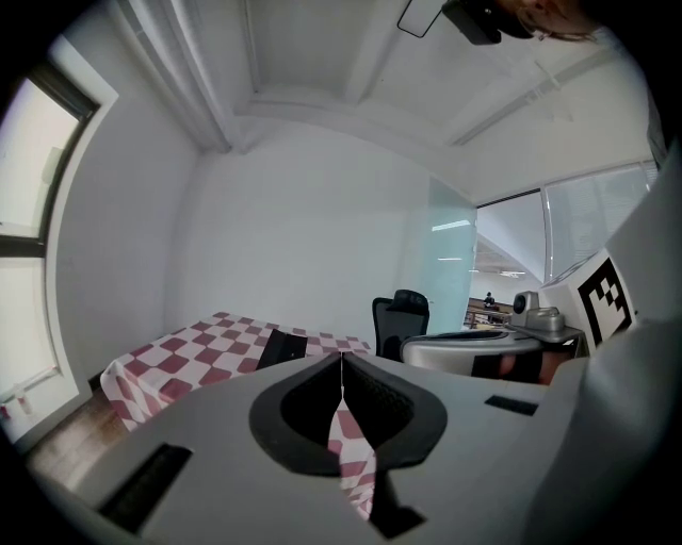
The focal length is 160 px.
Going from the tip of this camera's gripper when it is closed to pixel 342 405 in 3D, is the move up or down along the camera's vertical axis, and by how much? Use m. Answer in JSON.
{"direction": "down", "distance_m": 0.286}

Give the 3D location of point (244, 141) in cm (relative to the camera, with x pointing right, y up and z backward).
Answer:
(-91.6, 127.7, -115.2)

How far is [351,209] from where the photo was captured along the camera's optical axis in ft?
4.645

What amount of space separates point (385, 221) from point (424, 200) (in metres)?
0.580

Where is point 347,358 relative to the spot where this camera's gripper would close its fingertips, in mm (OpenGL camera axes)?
(-3, -2, 11)

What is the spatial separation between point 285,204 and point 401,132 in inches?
74.58

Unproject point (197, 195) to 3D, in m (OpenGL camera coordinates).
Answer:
(-1.309, 0.722, -1.109)

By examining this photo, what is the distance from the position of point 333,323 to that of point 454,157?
9.868ft

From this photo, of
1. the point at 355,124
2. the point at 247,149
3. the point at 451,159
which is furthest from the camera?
the point at 451,159

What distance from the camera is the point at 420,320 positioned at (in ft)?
3.953

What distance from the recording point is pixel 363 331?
1489mm

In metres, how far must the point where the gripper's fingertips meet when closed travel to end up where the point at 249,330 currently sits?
0.701

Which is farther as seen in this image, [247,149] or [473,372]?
[247,149]

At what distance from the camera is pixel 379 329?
3.640ft

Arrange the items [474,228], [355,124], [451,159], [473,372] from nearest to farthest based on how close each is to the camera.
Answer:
1. [473,372]
2. [355,124]
3. [474,228]
4. [451,159]

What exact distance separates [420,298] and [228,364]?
48.25 inches

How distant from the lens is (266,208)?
4.135 ft

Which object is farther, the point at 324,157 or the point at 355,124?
the point at 355,124

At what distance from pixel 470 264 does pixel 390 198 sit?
1.328 m

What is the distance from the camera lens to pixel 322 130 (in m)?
1.331

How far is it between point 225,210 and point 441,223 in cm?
219.3

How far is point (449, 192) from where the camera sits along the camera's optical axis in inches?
63.53

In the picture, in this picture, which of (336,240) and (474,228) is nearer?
(336,240)

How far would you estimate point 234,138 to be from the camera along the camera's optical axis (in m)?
1.034

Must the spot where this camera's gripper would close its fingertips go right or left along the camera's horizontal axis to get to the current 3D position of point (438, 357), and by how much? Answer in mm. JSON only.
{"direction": "right", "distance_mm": 64}

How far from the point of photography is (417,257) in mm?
1575

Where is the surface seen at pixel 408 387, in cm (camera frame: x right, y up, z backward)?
(2.9, -4.8, -5.7)
